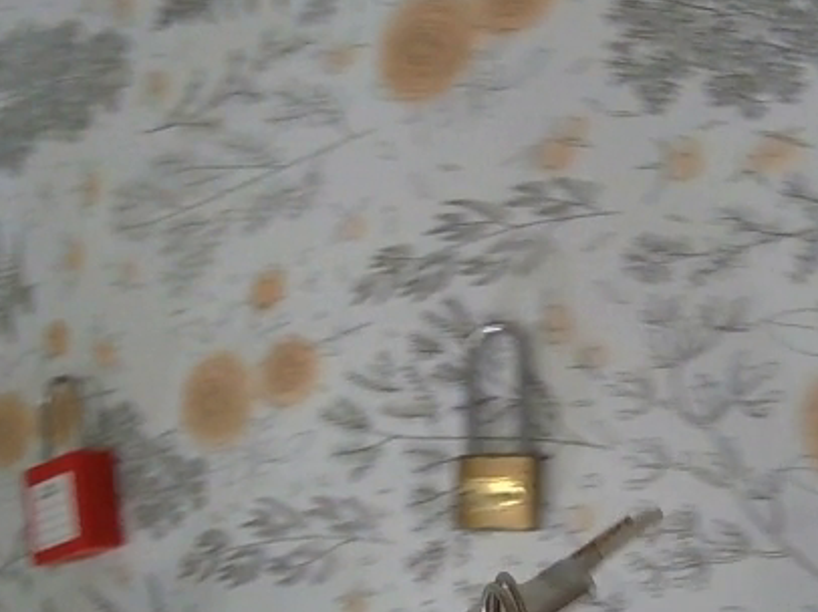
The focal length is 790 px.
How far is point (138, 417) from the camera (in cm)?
36.1
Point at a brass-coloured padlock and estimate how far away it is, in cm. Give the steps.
Position in the image: (500, 488)
Opposite edges: (498, 323), (498, 528)
Span in the image = 528 − 323 = 205 px
Actual span ≈ 7.3 cm
Distance from the camera = focal length × actual span / span in the image = 790 × 7.3 / 205 = 28.1 cm
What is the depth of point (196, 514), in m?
0.338
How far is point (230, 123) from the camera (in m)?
0.355
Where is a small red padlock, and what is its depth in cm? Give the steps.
Position in the image: (69, 488)
Opposite edges: (25, 474), (113, 463)
Span in the image = √((113 − 25)² + (474 − 463)²) = 89 px
Actual span ≈ 4.1 cm
Distance from the camera = focal length × actual span / span in the image = 790 × 4.1 / 89 = 36.4 cm
